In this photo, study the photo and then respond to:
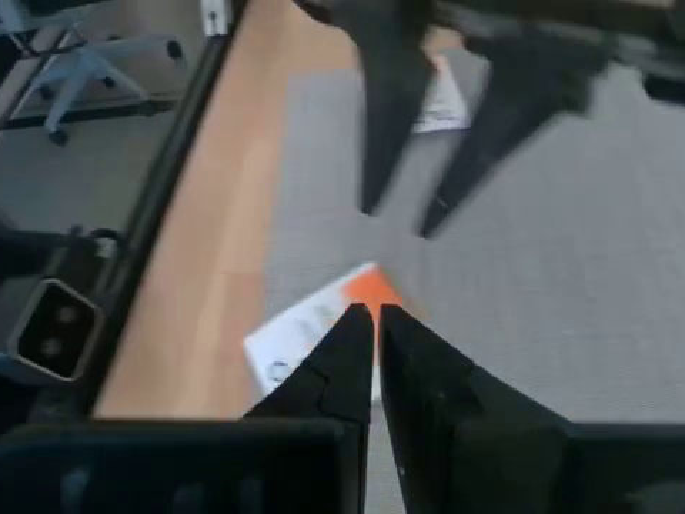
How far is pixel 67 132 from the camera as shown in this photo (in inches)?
71.00

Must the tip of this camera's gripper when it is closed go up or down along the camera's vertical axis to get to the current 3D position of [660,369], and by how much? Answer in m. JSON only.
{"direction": "down", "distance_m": 0.028}

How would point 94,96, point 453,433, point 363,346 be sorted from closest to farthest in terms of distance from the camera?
point 453,433 < point 363,346 < point 94,96

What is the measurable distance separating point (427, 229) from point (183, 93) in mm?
285

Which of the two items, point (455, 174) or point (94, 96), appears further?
point (94, 96)

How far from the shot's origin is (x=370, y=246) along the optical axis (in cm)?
25.8

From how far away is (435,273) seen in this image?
24.1 cm

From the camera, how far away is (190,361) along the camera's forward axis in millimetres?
238

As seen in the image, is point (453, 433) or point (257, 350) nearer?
point (453, 433)

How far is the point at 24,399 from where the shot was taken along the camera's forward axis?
0.239 metres

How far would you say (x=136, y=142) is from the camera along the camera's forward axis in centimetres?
167.2

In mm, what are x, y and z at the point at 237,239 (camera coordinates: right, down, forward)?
(-64, -11, 281)

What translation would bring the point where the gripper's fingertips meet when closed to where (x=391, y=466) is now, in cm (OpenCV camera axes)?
(1.2, 6.8, 8.2)

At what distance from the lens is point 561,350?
207 mm

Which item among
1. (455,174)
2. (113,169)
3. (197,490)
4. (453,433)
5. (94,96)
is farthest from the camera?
(94,96)

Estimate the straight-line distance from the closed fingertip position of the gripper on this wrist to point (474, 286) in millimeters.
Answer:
136

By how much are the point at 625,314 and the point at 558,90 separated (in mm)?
110

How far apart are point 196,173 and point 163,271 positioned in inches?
3.22

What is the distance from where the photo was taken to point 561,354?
0.675 ft

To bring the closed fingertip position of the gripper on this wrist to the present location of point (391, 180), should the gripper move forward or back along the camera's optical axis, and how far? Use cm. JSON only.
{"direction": "forward", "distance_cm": 7.8}

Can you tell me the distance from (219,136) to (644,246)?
0.278 m

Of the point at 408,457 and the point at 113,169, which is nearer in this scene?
the point at 408,457

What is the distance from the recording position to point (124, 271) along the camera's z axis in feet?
0.910

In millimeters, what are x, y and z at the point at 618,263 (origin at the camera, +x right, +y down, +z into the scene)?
(133, 3, 225)

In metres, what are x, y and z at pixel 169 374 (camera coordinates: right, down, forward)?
(-0.089, 0.060, 0.236)

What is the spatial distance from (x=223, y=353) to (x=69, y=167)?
175.0 centimetres

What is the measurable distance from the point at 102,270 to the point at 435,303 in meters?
0.196
